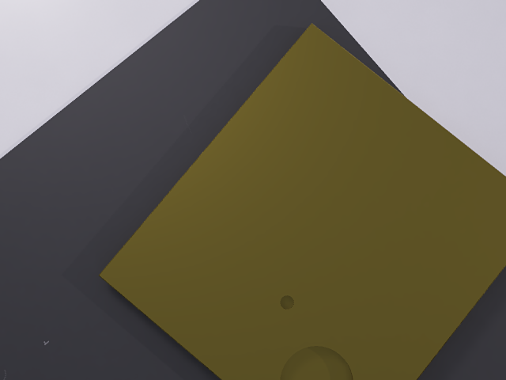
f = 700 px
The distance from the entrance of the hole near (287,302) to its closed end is 3 mm.
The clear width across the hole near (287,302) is 7 mm.
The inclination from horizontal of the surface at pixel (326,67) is 0°.
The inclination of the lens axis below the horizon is 83°.
